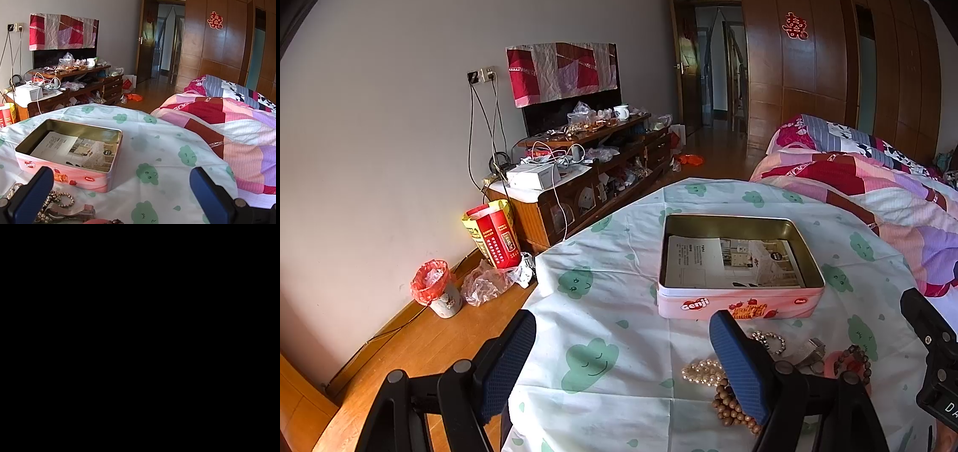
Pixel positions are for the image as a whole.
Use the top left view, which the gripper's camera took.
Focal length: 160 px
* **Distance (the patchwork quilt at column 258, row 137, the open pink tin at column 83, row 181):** 2.2ft
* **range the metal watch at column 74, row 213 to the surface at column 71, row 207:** 0.1ft
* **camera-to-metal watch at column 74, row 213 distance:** 0.6ft
